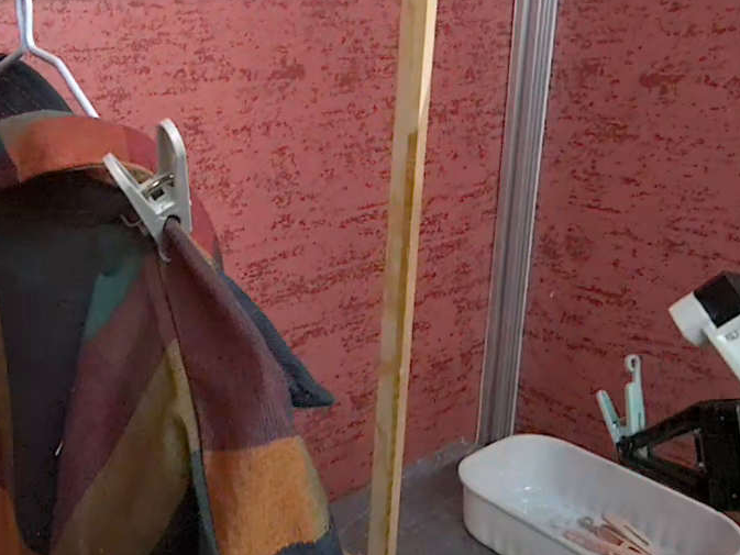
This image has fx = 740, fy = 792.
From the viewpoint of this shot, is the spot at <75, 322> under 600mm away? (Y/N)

Y

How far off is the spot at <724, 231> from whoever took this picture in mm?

846

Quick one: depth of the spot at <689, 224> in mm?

864

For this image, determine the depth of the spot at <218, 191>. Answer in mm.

657

